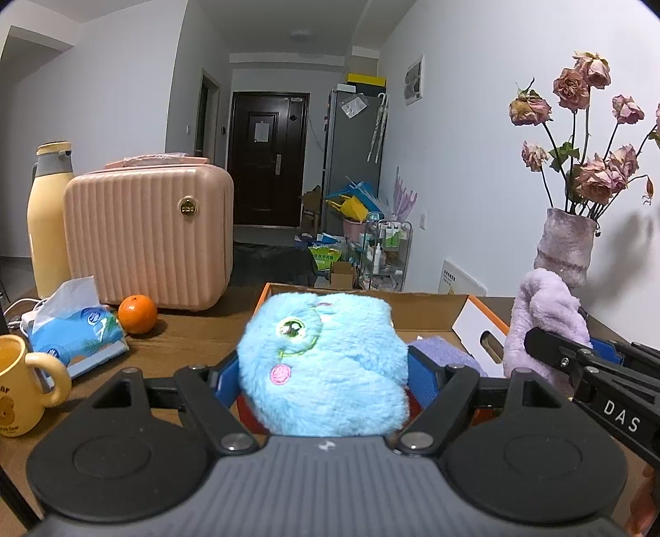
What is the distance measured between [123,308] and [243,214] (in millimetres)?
4565

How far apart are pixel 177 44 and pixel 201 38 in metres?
0.674

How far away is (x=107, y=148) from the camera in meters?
2.108

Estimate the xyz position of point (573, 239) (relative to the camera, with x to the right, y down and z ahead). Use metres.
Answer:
(0.495, -0.073, 0.473)

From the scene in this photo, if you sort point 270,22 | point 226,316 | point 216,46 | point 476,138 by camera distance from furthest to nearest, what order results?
point 216,46, point 270,22, point 476,138, point 226,316

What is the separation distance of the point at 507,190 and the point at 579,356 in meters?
1.143

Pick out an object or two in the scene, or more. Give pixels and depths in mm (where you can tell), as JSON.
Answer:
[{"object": "tissue pack", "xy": [78, 331], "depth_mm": 288}, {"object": "fluffy blue plush toy", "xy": [322, 364], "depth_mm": 120}, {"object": "pink suitcase", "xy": [149, 236], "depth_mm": 414}, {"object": "open cardboard box", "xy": [474, 318], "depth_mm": 439}, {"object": "purple cloth", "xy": [437, 347], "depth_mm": 374}, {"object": "yellow flask", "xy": [48, 223]}]

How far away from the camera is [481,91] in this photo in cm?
113.1

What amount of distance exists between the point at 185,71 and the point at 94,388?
3070 mm

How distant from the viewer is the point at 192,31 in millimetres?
2070

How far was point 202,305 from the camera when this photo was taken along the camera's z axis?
46.5 centimetres

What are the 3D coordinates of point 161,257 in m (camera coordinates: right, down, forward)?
(-0.259, -0.028, 0.429)

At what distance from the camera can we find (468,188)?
1.331 metres

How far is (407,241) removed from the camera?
2082mm

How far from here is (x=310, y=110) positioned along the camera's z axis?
4218 millimetres

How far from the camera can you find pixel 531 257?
90.2 cm

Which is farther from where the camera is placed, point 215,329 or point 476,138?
point 476,138

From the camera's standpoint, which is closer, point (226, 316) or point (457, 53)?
point (226, 316)
